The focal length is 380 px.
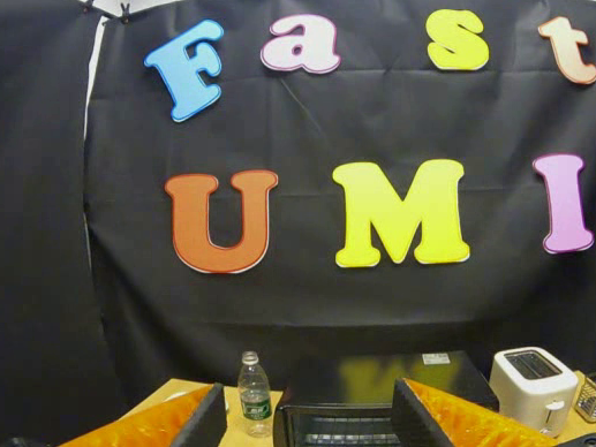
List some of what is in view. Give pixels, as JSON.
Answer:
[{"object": "water bottle", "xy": [254, 393]}, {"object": "oven", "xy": [347, 418]}]

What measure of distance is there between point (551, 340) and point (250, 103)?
1.071 m

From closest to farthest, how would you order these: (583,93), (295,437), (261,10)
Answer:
(295,437)
(583,93)
(261,10)

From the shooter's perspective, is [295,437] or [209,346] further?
[209,346]

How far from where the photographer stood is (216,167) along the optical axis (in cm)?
93.3

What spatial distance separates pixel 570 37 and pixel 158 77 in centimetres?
125.5

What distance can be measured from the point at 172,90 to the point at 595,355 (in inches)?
57.93

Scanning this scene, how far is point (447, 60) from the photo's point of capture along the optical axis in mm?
858

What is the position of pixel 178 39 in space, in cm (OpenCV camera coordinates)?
(-37.2, -63.6, 95.2)

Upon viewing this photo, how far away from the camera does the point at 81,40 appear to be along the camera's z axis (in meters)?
0.826

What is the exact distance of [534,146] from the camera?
79.3 centimetres

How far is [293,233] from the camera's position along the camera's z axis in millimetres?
886

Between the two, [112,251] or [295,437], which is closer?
[295,437]

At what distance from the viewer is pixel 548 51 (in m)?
0.766

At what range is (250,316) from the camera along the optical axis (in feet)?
2.855

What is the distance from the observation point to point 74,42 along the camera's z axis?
804 mm

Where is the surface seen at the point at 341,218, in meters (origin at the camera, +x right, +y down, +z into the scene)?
(0.105, -0.014, 0.874)

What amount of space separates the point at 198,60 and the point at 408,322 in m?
0.978
